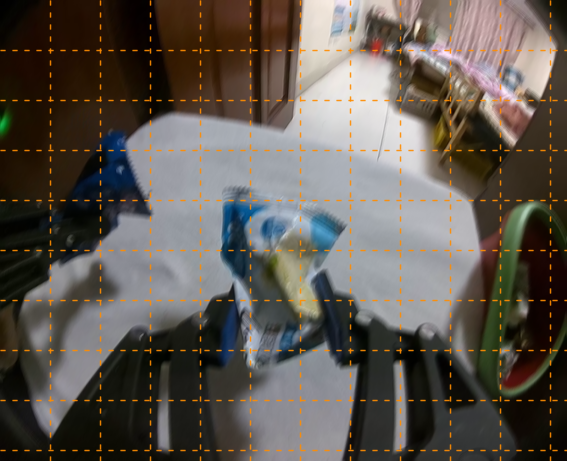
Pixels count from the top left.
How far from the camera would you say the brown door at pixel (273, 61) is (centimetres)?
About 58.4 centimetres from the camera.
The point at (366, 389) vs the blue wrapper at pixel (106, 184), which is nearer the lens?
The point at (366, 389) is nearer the lens.
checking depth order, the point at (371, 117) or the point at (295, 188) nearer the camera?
Should be the point at (295, 188).
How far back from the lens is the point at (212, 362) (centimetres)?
Depth: 6.5 centimetres.
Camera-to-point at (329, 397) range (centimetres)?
12.1 centimetres, roughly.
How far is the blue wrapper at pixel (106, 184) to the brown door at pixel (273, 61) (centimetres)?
About 71.6 centimetres, straight-line.
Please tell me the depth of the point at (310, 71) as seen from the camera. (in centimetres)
123.2 centimetres or so.
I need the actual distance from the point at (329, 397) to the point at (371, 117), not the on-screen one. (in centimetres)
Roughly 139.3 centimetres.
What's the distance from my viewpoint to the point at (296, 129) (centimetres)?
About 102.0 centimetres.
